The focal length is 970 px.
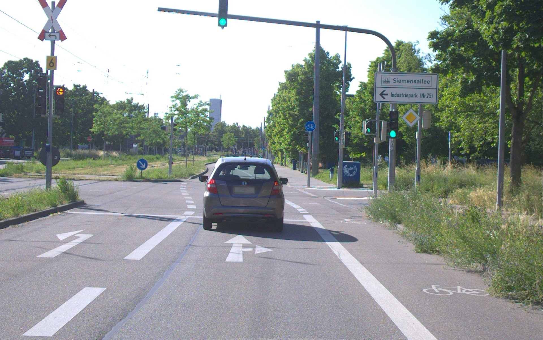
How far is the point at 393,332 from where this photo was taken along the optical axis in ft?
28.6

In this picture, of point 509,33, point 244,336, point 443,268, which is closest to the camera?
point 244,336

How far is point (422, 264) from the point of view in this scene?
1452cm

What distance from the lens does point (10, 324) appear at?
8623 mm

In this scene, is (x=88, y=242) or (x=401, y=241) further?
(x=401, y=241)

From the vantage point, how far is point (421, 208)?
65.3 feet

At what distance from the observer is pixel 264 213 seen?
62.1 feet

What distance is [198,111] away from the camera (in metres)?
68.5

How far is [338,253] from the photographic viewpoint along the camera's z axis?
52.6 ft

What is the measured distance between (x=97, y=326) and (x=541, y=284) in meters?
4.64

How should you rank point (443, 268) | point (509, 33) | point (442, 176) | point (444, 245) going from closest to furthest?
point (443, 268) → point (444, 245) → point (509, 33) → point (442, 176)

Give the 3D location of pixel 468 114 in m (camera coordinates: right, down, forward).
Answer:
(11.72, -3.03, 57.19)

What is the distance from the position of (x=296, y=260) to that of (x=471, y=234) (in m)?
2.63

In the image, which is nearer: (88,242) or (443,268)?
(443,268)

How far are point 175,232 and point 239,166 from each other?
71.5 inches

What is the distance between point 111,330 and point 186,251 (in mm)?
6908

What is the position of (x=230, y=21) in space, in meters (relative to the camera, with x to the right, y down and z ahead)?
(-1.15, -4.16, 28.05)

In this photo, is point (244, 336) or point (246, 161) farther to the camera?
point (246, 161)

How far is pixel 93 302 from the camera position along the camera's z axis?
10.1 m

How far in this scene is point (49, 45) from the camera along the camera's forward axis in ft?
89.3

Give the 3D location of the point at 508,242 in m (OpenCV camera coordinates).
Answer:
(3.22, 1.02, 13.10)

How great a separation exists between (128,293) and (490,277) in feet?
16.7

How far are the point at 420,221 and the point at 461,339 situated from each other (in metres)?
10.8
